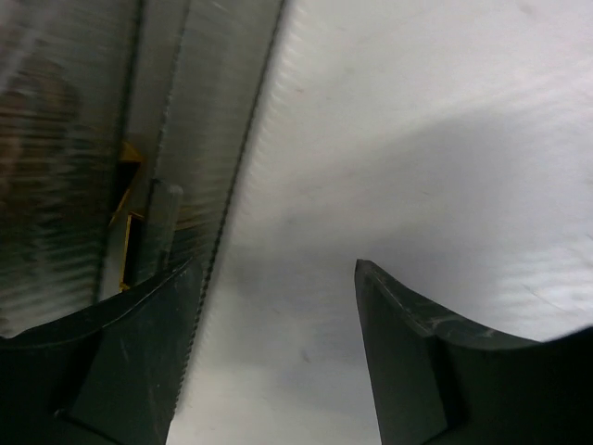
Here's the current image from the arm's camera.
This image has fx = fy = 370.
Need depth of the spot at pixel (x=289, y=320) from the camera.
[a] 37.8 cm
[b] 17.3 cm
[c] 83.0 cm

[b]

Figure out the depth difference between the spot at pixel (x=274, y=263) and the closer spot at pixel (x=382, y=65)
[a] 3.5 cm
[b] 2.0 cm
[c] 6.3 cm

[a]

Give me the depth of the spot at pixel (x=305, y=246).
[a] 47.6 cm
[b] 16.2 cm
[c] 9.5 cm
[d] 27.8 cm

[b]

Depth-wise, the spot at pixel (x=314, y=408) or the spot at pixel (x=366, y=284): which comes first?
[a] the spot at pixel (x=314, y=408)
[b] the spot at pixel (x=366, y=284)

[b]

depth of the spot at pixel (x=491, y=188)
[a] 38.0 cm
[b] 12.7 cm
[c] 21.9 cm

[b]

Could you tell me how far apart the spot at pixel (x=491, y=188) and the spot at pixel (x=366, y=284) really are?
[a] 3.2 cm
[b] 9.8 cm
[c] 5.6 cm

[c]

